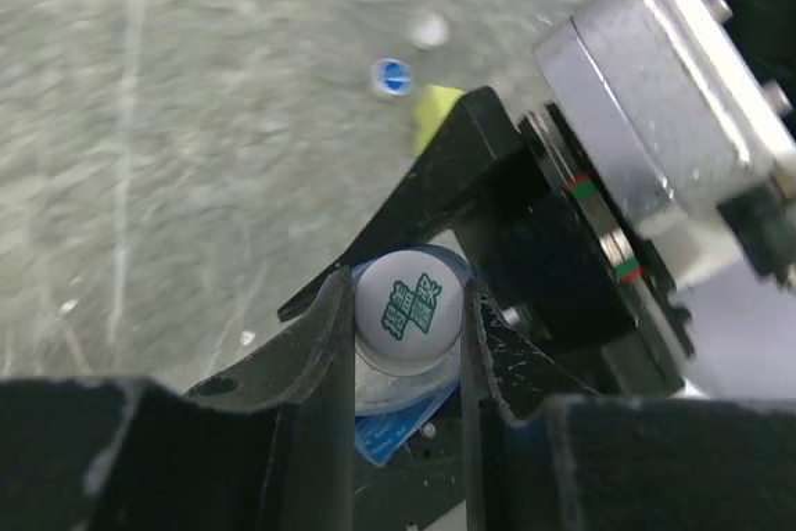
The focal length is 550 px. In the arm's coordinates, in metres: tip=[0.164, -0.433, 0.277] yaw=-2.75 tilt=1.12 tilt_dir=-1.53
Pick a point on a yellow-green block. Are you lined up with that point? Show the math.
Yellow-green block: pixel (436, 103)
Going straight down, the gripper lands at: (207, 288)
Error right in the picture: about 0.153 m
Error up in the picture: about 0.147 m
Picture right, in the arm's axes = (cos(yaw), sin(yaw)) = (cos(-2.75), sin(-2.75)) = (-0.924, -0.382)
Picture up, in the arm's axes = (-sin(yaw), cos(yaw)) = (0.382, -0.924)
Move = error right * picture right + error up * picture up = 0.153 * (-0.924, -0.382) + 0.147 * (0.382, -0.924) = (-0.085, -0.194) m
Goal = tip + move = (0.164, -0.433) + (-0.085, -0.194) = (0.079, -0.627) m
Length of the move = sqrt((-0.085)^2 + (-0.194)^2) = 0.212 m
Lined up (within 0.02 m)? 0.212 >= 0.02, so no
